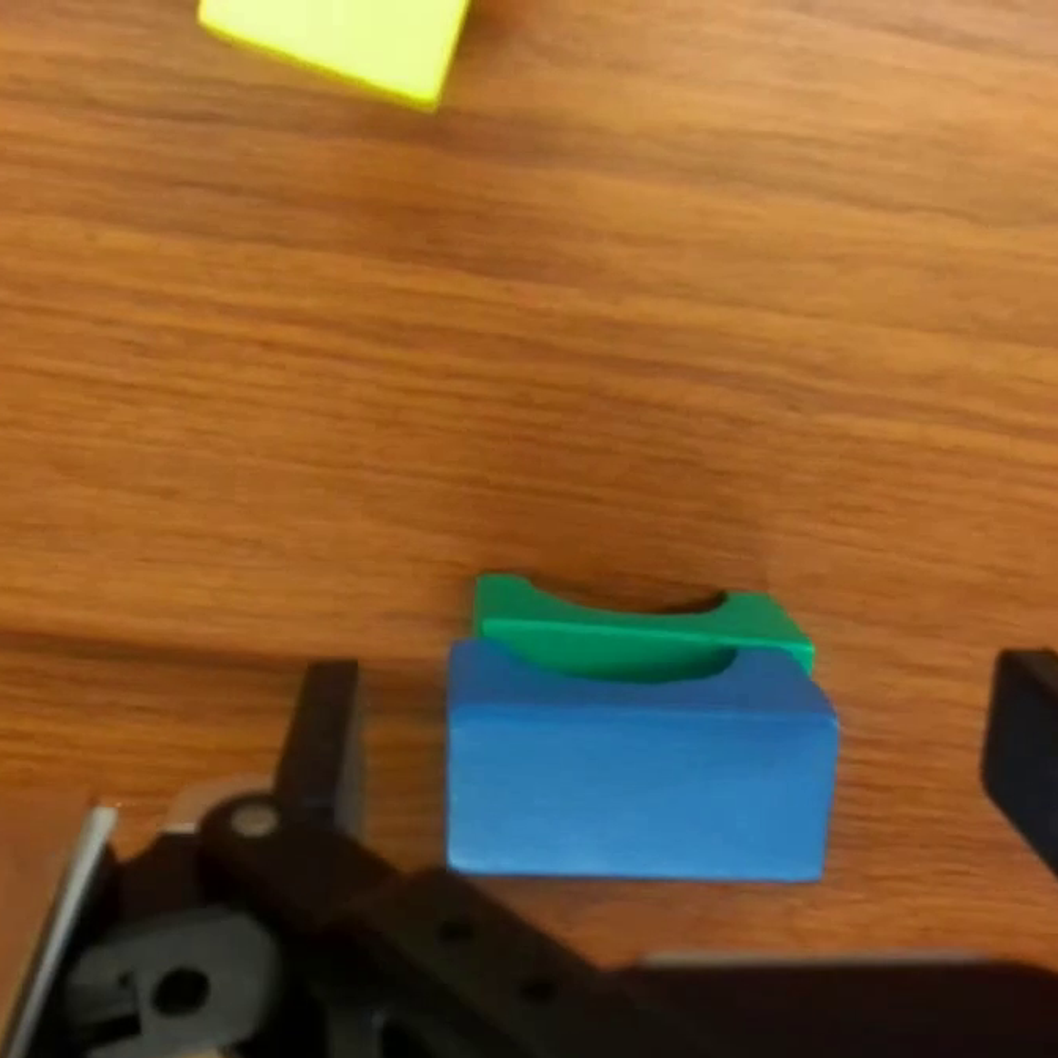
(1) Teleop here, how wide is the blue block so I can set the jaws?
Solution: approximately 0.03 m
(2) What is the depth value of the blue block?
Solution: approximately 0.20 m
